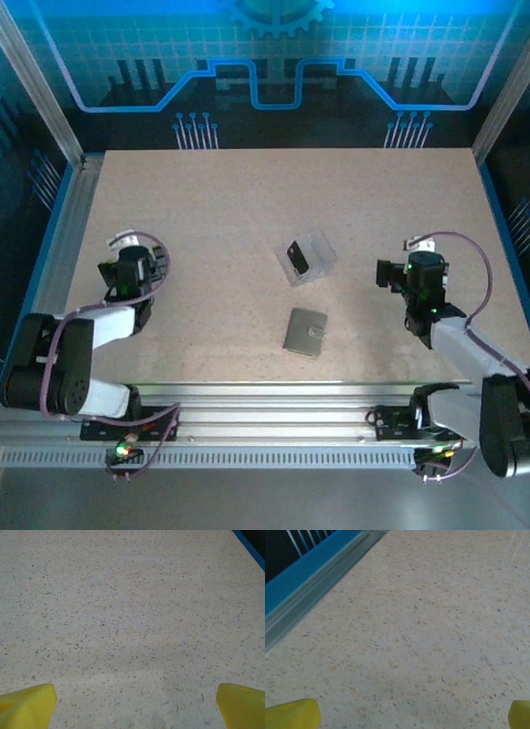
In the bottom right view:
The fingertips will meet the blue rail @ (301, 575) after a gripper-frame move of 20 centimetres left, 2 centimetres up and 28 centimetres forward.
